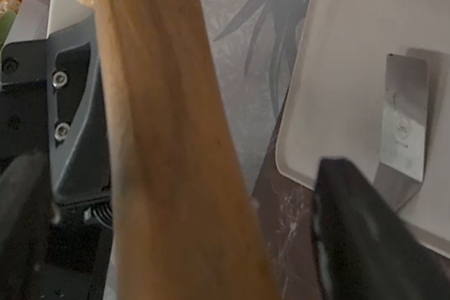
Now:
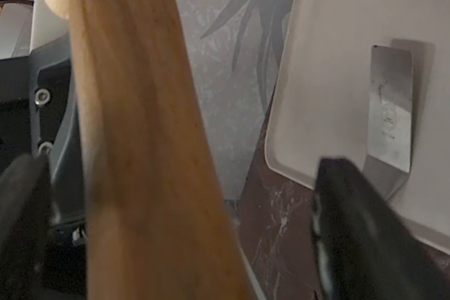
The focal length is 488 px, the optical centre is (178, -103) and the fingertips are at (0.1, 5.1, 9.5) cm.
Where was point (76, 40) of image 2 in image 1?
[102, 25]
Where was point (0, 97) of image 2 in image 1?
[18, 78]
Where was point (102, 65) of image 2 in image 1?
[128, 49]
